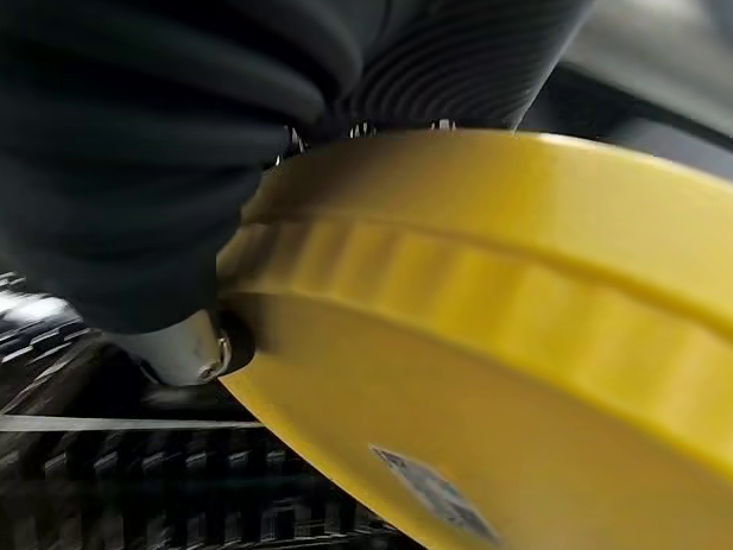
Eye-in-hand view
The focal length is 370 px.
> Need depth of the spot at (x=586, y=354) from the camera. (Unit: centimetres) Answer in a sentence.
In camera coordinates, the spot at (x=586, y=354) has a depth of 6.2cm.
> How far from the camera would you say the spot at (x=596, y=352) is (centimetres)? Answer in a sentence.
Along the camera's viewing axis, the spot at (x=596, y=352) is 6.1cm out.
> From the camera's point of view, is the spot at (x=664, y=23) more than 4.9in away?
yes
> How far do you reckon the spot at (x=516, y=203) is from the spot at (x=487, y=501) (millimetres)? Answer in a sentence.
The spot at (x=516, y=203) and the spot at (x=487, y=501) are 103mm apart.
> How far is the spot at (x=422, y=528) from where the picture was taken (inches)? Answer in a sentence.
The spot at (x=422, y=528) sits 7.1in from the camera.
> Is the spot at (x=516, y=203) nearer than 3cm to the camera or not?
no
